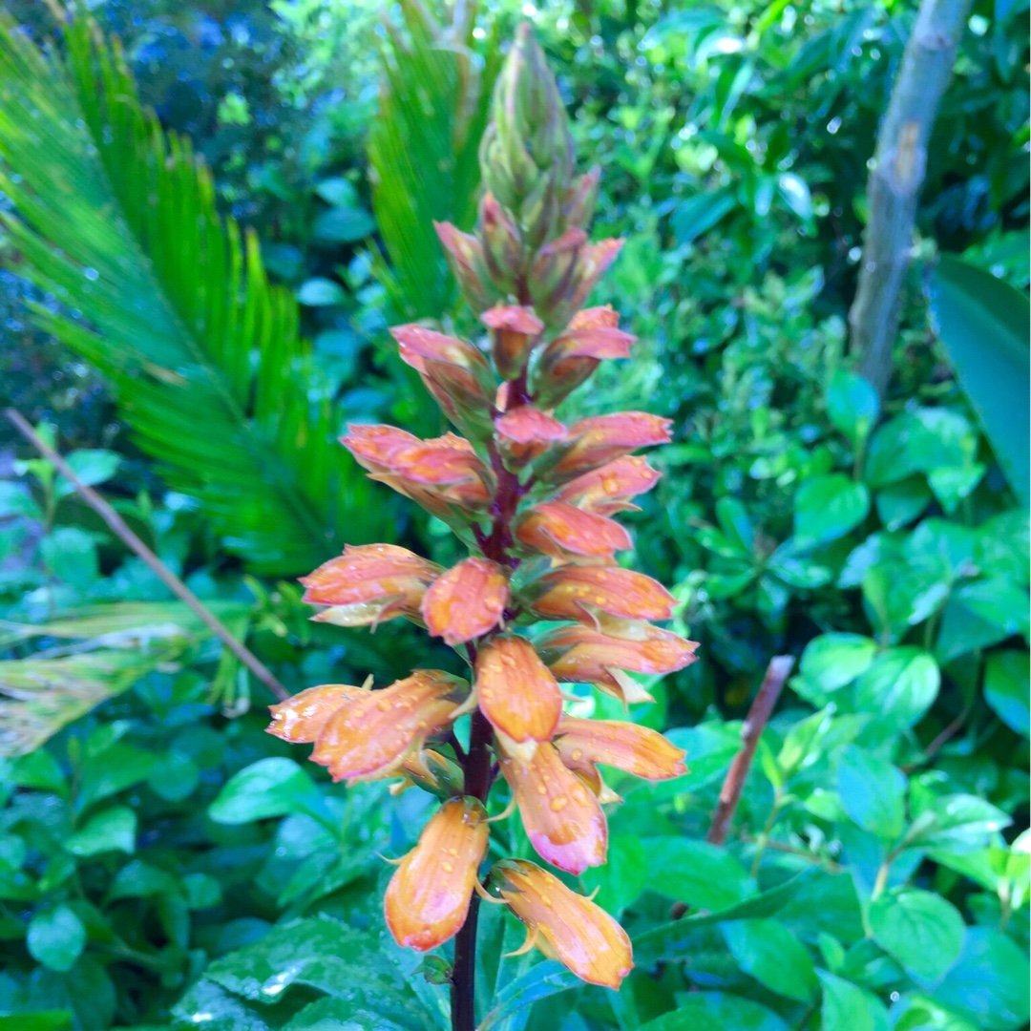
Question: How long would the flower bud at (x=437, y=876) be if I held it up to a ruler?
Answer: I'd put the flower bud at (x=437, y=876) at 2.9 centimeters.

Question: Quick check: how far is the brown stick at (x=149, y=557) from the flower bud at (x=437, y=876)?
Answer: 27.1 centimeters or so.

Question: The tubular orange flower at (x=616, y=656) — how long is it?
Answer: Roughly 3.0 centimeters.

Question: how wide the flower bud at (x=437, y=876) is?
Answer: It's about 1.4 centimeters across.

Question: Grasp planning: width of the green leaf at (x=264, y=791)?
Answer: The green leaf at (x=264, y=791): about 1.8 centimeters.

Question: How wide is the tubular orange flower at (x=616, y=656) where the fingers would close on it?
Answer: Around 1.4 centimeters, I'd say.

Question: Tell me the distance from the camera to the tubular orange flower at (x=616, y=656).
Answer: Roughly 19.0 centimeters.

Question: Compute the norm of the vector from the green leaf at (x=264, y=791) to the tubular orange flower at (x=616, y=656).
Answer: Just about 16.8 centimeters.

